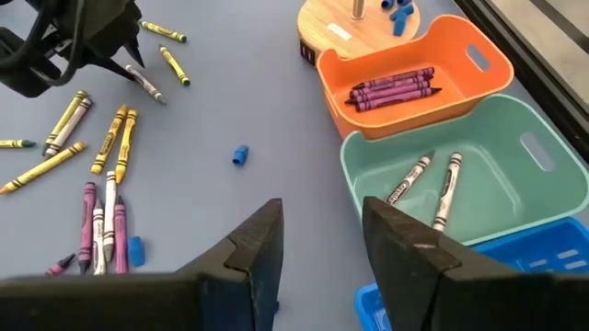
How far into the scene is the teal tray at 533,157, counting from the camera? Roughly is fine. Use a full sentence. In this image, the depth of the teal tray at 533,157 is roughly 234mm.
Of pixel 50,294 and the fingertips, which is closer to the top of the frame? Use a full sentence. The fingertips are nearer the top of the frame than pixel 50,294.
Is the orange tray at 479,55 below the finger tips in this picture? No.
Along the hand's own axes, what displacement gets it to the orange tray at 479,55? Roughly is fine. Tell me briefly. It's 164mm right, 53mm up and 203mm forward.
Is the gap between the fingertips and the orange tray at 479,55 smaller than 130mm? no
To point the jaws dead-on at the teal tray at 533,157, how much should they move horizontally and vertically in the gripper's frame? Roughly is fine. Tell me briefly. You'd move 178mm right and 22mm down.
